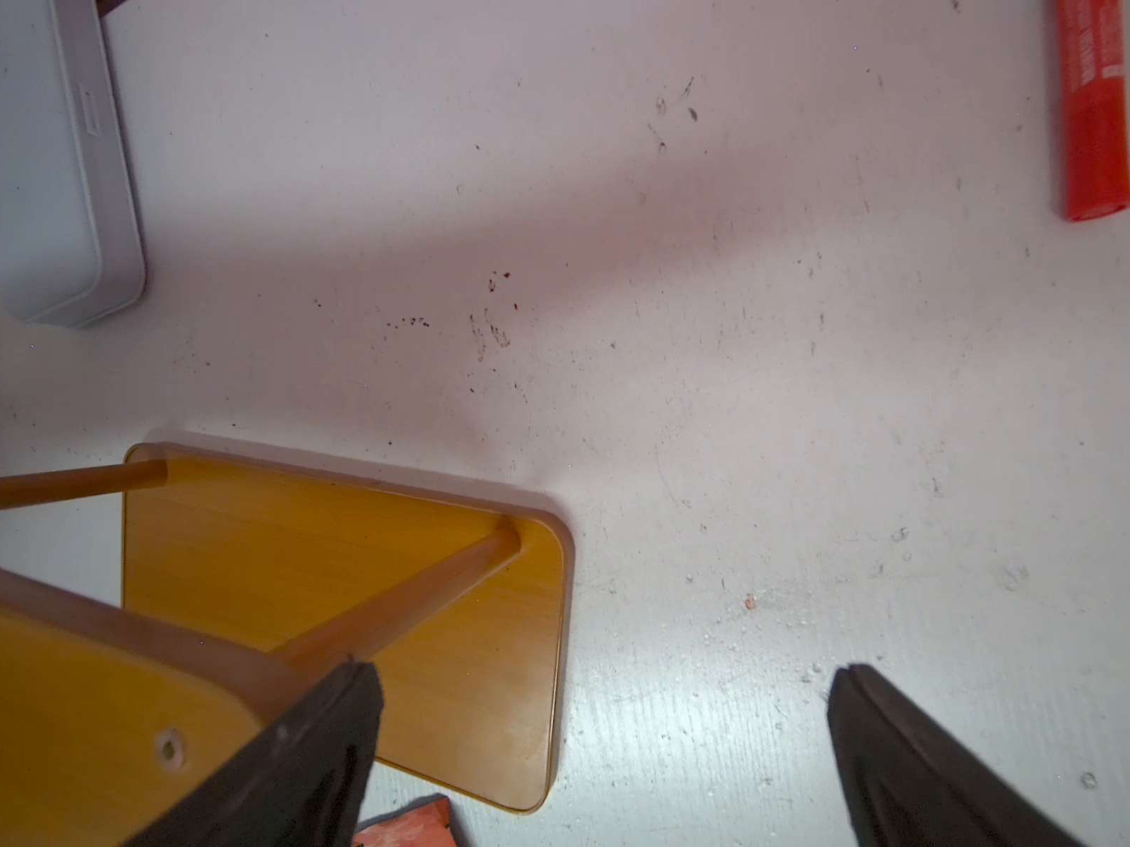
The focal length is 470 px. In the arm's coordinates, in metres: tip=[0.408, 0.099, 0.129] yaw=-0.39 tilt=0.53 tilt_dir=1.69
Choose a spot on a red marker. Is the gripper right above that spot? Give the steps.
Red marker: at (1099, 192)
Where the gripper would land: (688, 545)
Error right in the picture ≈ 0.135 m
Error up in the picture ≈ 0.122 m
Picture right, in the arm's axes = (cos(yaw), sin(yaw)) = (cos(-0.39), sin(-0.39)) = (0.925, -0.380)
Picture up, in the arm's axes = (-sin(yaw), cos(yaw)) = (0.380, 0.925)
Move = error right × picture right + error up × picture up = 0.135 × (0.925, -0.380) + 0.122 × (0.380, 0.925) = (0.171, 0.062) m
New position = tip + move = (0.408, 0.099) + (0.171, 0.062) = (0.579, 0.161) m
Distance to move = √(0.171² + 0.062²) = 0.182 m
Lined up (within 0.02 m)? 0.182 ≥ 0.02, so no
